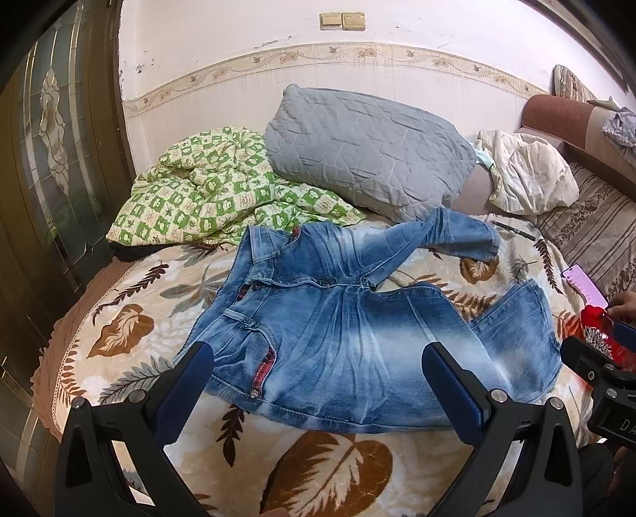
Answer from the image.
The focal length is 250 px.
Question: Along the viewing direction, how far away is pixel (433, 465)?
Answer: Pixel (433, 465) appears at a camera distance of 17.2 cm.

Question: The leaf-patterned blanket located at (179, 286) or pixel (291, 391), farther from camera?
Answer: In terms of distance to the camera, between the leaf-patterned blanket located at (179, 286) and pixel (291, 391) the larger belongs to the leaf-patterned blanket located at (179, 286).

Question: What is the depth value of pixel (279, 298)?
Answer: The camera is separated from pixel (279, 298) by 36.8 cm.

